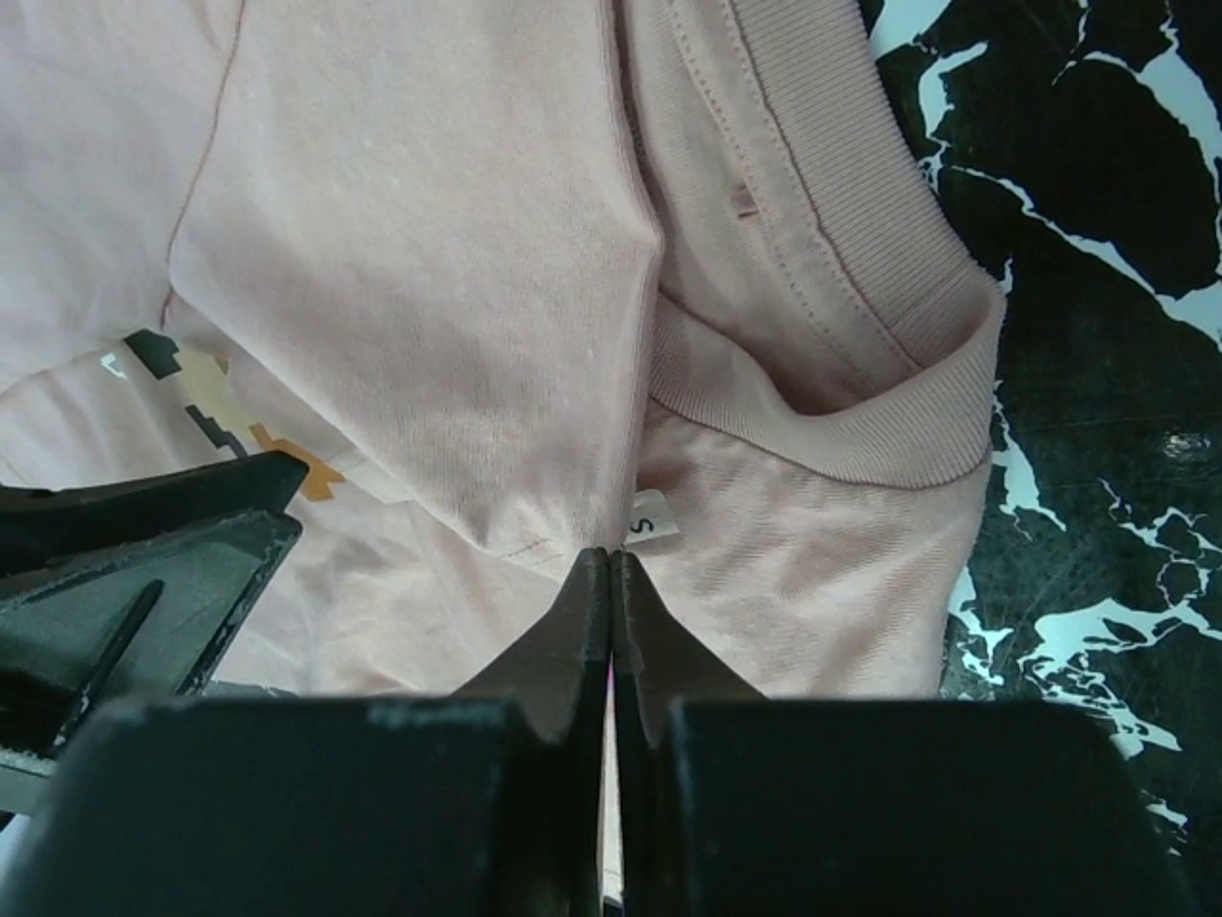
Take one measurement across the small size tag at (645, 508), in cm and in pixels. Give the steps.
Physical size ≈ 1.3 cm
Endpoints: (641, 491), (652, 538)
Size in pixels = √((652 - 641)² + (538 - 491)²) = 48 px
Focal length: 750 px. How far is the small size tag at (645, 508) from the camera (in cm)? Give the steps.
Distance from the camera = focal length × physical size / size in pixels = 750 × 1.3 / 48 = 20.3 cm
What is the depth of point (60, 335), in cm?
30.2
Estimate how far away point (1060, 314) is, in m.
0.124
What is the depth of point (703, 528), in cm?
18.5
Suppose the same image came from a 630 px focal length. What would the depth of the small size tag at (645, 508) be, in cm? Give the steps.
Distance from the camera = focal length × physical size / size in pixels = 630 × 1.3 / 48 = 17.1 cm
